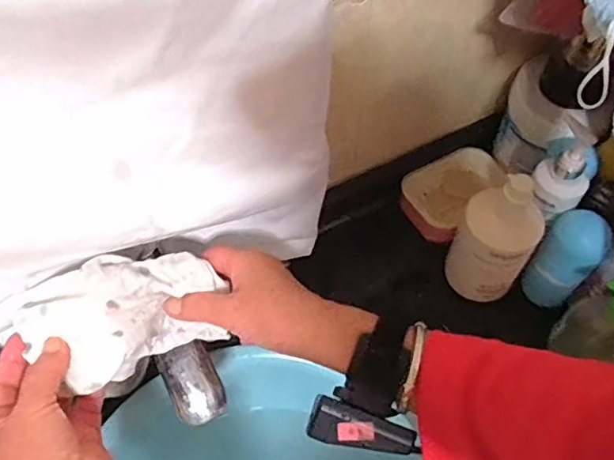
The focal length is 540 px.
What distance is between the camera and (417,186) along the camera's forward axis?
0.652 meters

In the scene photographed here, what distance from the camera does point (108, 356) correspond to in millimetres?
365

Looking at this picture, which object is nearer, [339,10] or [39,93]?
[39,93]

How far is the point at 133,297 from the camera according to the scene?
0.374 meters

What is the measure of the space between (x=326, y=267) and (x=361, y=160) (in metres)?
0.129

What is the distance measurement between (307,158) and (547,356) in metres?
0.238

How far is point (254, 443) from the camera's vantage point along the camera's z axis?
60.9cm

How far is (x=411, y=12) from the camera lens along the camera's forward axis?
1.606 ft

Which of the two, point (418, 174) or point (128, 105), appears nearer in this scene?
point (128, 105)

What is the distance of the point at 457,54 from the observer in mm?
570

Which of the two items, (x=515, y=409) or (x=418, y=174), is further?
(x=418, y=174)

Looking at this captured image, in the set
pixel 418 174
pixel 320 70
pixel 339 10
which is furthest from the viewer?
pixel 418 174

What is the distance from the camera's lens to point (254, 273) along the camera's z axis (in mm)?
385

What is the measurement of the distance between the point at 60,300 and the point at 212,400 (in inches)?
5.92

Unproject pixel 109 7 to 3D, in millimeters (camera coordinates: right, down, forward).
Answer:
(-100, -113, 276)

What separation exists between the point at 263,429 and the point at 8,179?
1.324ft

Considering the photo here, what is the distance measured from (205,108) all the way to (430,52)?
0.280m

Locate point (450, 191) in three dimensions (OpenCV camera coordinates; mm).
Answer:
(176, -47, 657)

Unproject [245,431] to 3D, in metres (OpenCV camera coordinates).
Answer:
(-0.069, 0.228, 0.611)

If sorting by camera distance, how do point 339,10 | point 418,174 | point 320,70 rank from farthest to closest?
point 418,174 → point 339,10 → point 320,70

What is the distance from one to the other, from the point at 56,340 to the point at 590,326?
46.1cm

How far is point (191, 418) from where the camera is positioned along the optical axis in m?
0.440

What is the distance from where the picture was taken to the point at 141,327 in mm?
377
